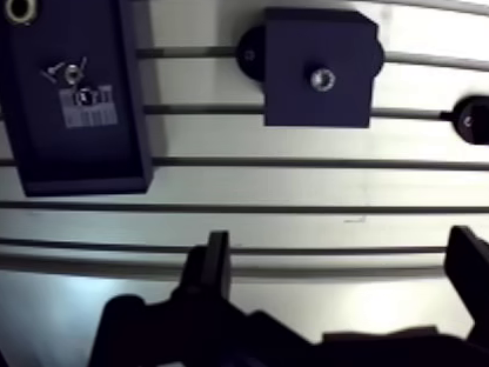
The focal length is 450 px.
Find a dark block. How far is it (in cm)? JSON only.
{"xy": [320, 39], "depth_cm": 28.0}
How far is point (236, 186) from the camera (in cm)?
41.6
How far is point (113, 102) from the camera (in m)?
0.367
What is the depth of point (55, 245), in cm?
45.7
